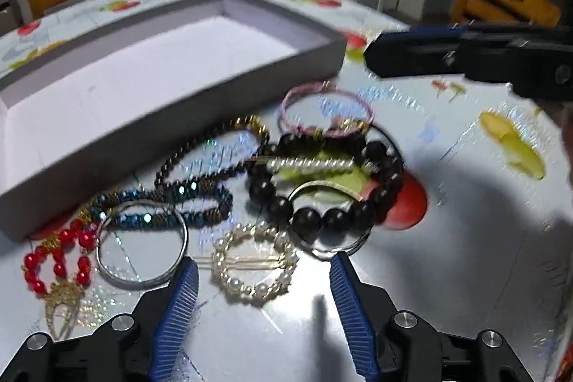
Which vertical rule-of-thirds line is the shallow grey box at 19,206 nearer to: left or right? Left
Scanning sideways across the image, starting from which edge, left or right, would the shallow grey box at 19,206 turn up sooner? Left
